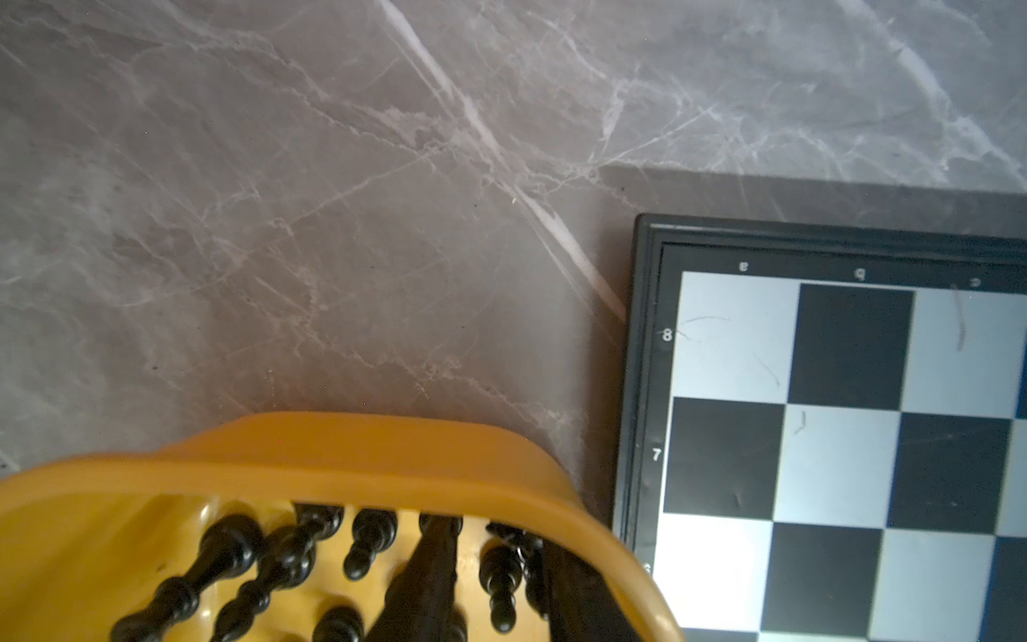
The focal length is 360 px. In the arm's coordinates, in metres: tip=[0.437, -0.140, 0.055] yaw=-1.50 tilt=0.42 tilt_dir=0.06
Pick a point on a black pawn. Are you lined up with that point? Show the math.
Black pawn: at (233, 538)
Where the gripper would land: (498, 455)
Gap right in the image ≈ -0.091 m
Gap up in the image ≈ -0.023 m
Image right, in the arm's axes = (cos(yaw), sin(yaw)) = (cos(-1.50), sin(-1.50)) = (0.071, -0.997)
Image up, in the arm's axes = (-sin(yaw), cos(yaw)) = (0.997, 0.071)
Move = gap right × image right + gap up × image up = -0.091 × (0.071, -0.997) + (-0.023) × (0.997, 0.071) = (-0.029, 0.089) m
New position = tip + move = (0.437, -0.140) + (-0.029, 0.089) = (0.408, -0.051) m
Distance to move = √((-0.029)² + 0.089²) = 0.094 m
Lined up (within 0.02 m)? 0.094 ≥ 0.02, so no
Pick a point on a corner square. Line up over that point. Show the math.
Corner square: at (725, 435)
Where the gripper would land: (498, 455)
Gap right in the image ≈ 0.071 m
Gap up in the image ≈ 0.015 m
Image right, in the arm's axes = (cos(yaw), sin(yaw)) = (cos(-1.50), sin(-1.50)) = (0.071, -0.997)
Image up, in the arm's axes = (-sin(yaw), cos(yaw)) = (0.997, 0.071)
Move = gap right × image right + gap up × image up = 0.071 × (0.071, -0.997) + 0.015 × (0.997, 0.071) = (0.020, -0.070) m
New position = tip + move = (0.437, -0.140) + (0.020, -0.070) = (0.457, -0.210) m
Distance to move = √(0.020² + (-0.070)²) = 0.073 m
Lined up already (within 0.02 m)? 0.073 ≥ 0.02, so no
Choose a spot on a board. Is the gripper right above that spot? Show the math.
Board: at (821, 496)
Where the gripper would land: (498, 455)
Gap right in the image ≈ 0.102 m
Gap up in the image ≈ -0.003 m
Image right, in the arm's axes = (cos(yaw), sin(yaw)) = (cos(-1.50), sin(-1.50)) = (0.071, -0.997)
Image up, in the arm's axes = (-sin(yaw), cos(yaw)) = (0.997, 0.071)
Move = gap right × image right + gap up × image up = 0.102 × (0.071, -0.997) + (-0.003) × (0.997, 0.071) = (0.004, -0.102) m
New position = tip + move = (0.437, -0.140) + (0.004, -0.102) = (0.441, -0.242) m
Distance to move = √(0.004² + (-0.102)²) = 0.102 m
Lined up (within 0.02 m)? 0.102 ≥ 0.02, so no
